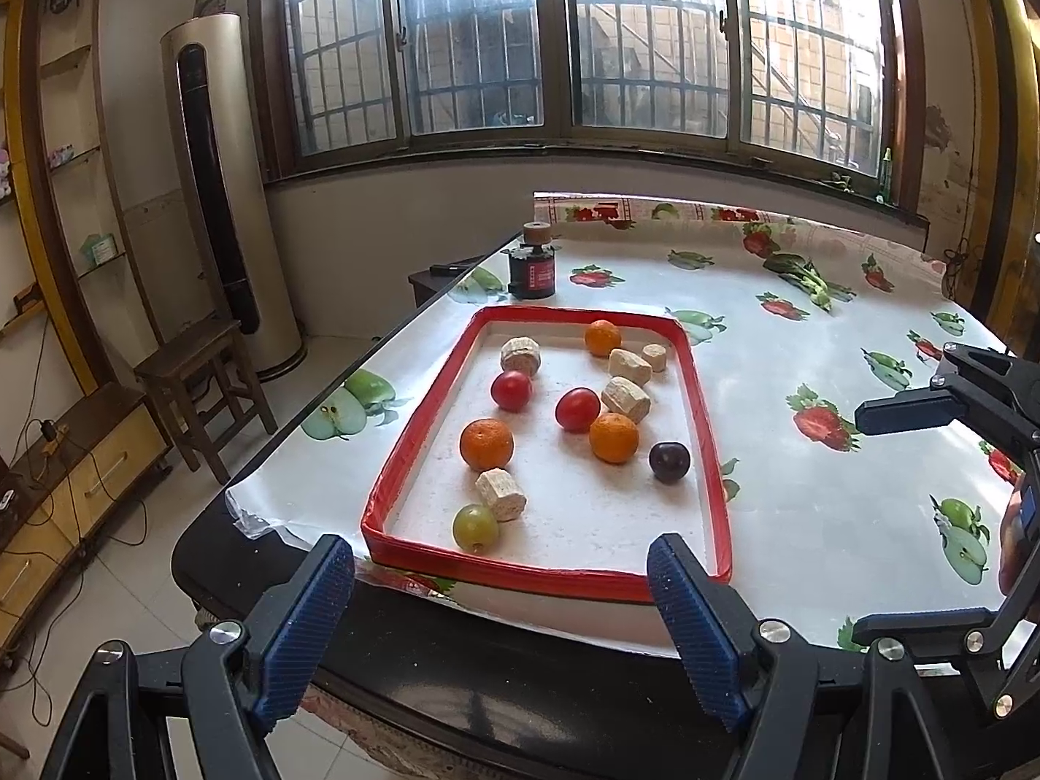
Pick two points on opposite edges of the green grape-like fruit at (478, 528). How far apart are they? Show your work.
Physical size ≈ 2.7 cm
Endpoints: (452, 528), (499, 528)
Size in the image = 499 - 452 = 47 px
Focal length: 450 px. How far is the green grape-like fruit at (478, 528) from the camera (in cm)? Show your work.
Distance = focal length · physical size / size in the image = 450 · 2.7 / 47 = 25.9 cm
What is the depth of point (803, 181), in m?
1.067
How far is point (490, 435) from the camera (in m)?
0.292
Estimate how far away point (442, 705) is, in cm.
18.0
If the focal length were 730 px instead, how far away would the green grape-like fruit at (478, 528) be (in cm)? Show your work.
Distance = focal length · physical size / size in the image = 730 · 2.7 / 47 = 41.9 cm
